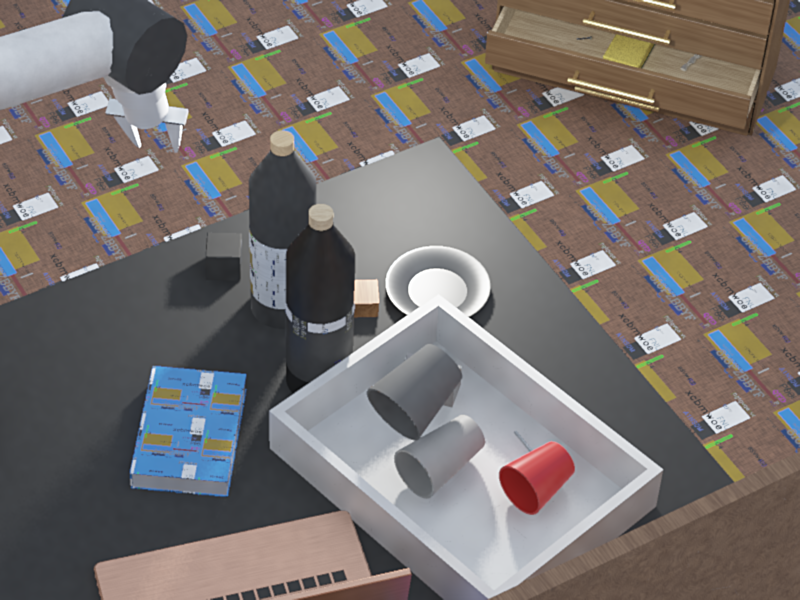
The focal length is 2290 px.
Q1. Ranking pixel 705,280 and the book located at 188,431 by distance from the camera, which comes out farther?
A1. pixel 705,280

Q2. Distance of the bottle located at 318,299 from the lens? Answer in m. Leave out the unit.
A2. 2.86

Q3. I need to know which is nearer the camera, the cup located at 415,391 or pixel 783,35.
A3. cup located at 415,391

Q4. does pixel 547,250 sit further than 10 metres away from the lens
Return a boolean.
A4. false

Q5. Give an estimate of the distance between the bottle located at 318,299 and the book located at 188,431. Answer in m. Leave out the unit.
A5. 0.25

